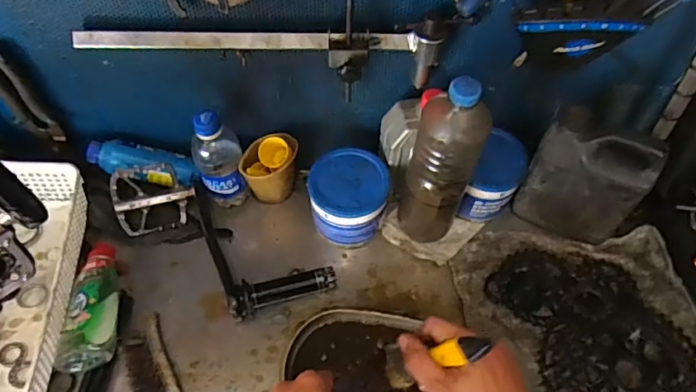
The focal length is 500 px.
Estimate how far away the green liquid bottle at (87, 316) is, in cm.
62.7
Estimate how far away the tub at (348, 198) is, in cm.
67.9
